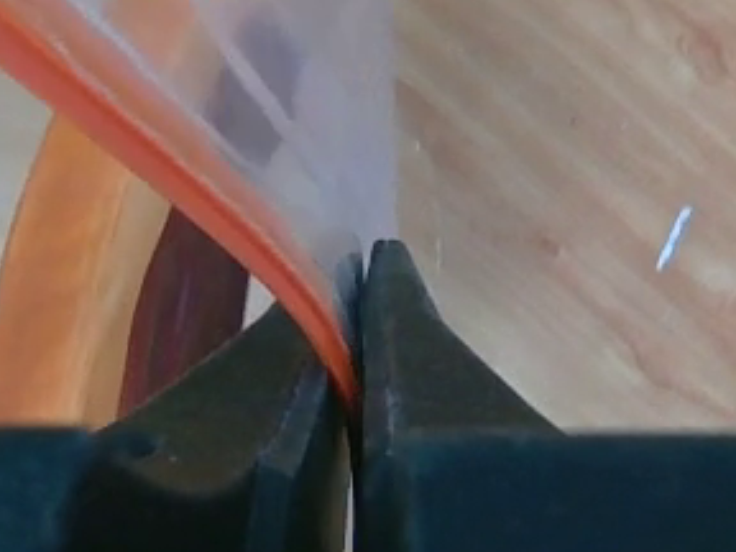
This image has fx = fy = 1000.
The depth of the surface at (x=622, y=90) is 382 mm.
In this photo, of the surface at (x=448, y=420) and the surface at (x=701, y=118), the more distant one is the surface at (x=701, y=118).
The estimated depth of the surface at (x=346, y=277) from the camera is 127 mm.
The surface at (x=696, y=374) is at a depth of 377 mm.
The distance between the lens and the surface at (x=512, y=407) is 87 mm.
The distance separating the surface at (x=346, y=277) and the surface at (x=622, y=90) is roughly 284 mm.
